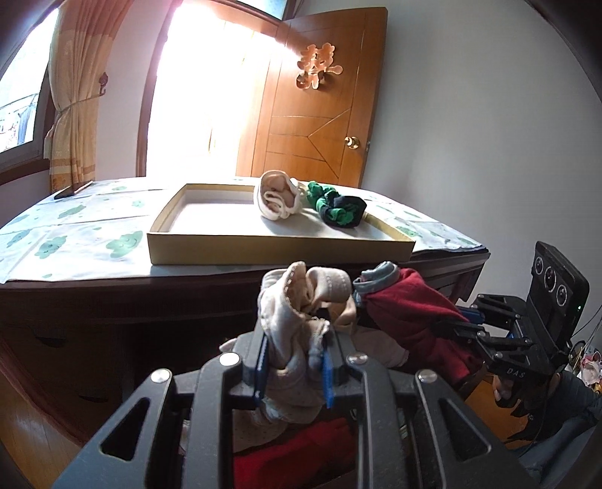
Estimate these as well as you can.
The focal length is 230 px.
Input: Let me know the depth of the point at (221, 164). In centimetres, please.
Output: 287.6 cm
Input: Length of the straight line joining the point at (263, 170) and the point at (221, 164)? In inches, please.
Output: 71.6 in
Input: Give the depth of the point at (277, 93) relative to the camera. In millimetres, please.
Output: 1168 mm
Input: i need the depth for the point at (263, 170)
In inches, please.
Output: 55.3 in
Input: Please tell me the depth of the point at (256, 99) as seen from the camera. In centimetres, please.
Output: 128.1 cm
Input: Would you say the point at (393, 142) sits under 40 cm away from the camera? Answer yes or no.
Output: no
